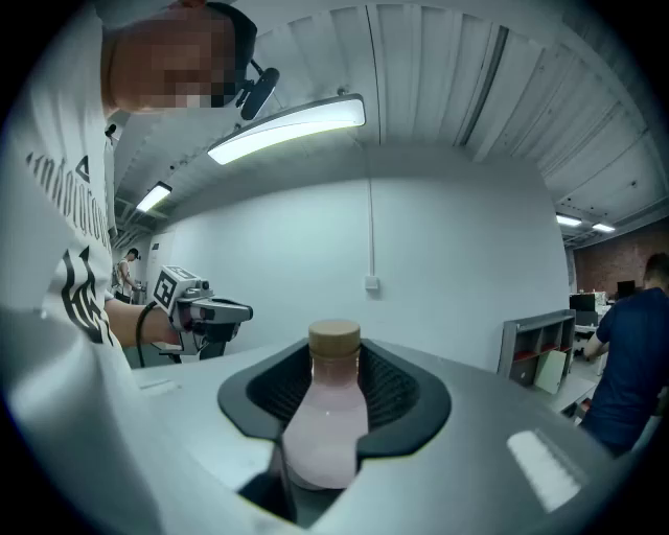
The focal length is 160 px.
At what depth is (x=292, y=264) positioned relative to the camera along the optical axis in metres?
1.280

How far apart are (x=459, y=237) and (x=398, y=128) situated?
3.530 ft

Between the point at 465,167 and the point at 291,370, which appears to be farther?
the point at 465,167

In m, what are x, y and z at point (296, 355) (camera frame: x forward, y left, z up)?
(0.085, 0.024, -0.054)

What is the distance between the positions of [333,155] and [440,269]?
55.11 inches

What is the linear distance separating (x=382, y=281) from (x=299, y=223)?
2.751 feet

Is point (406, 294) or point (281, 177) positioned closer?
point (406, 294)

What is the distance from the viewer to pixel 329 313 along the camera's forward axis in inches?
44.67

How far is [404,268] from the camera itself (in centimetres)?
106.5

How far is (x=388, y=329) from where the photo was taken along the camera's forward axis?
3.340ft

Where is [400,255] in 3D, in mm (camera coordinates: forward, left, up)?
(1085, -465, 65)

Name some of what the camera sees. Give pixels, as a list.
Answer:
- bottle [326, 418]

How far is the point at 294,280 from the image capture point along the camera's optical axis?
4.106 feet

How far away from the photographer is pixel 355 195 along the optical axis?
4.085 feet

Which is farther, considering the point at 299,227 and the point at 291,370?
the point at 299,227

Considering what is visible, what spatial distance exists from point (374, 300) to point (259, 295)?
0.979 metres

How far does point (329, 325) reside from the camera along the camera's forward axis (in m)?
0.097

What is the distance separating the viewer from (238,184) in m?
1.669
